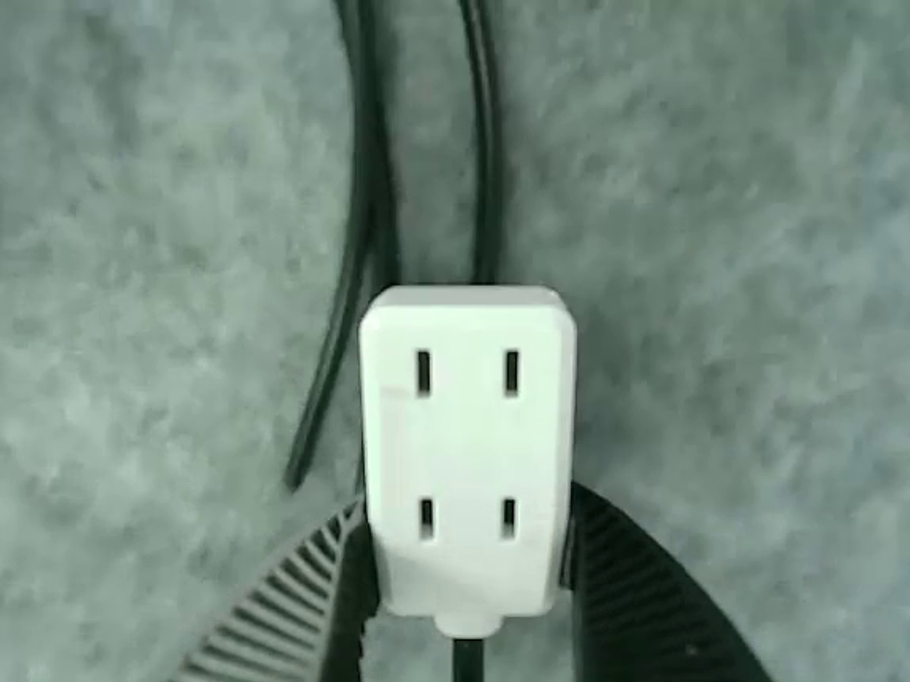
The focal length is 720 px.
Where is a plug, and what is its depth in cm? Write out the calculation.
Location: (470, 365)
Endpoints: (365, 462), (571, 462)
Size in pixels = 571 - 365 = 206 px
Real size ~ 2.9 cm
Depth = focal length * real size / size in pixels = 720 * 2.9 / 206 = 10.1 cm
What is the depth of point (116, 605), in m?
0.136
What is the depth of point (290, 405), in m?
0.124
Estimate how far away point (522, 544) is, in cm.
10.5
